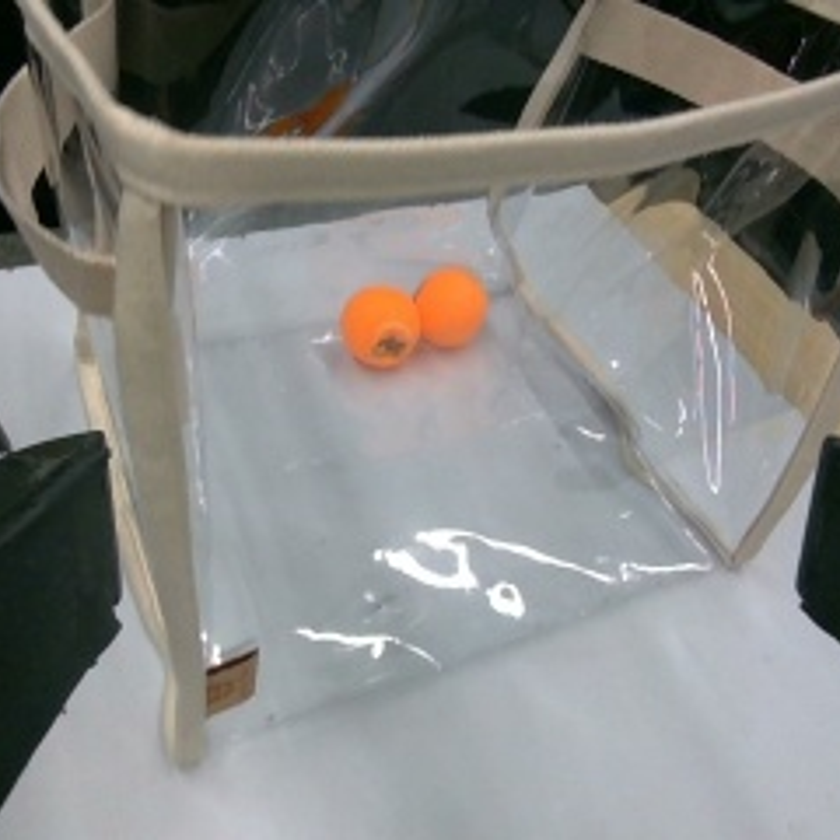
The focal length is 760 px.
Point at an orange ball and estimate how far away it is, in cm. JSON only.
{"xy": [449, 295], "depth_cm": 38.1}
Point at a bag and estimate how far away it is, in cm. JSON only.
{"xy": [659, 159], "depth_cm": 15.0}
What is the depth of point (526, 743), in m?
0.276
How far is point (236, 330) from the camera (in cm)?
39.7
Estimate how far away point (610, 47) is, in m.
0.321
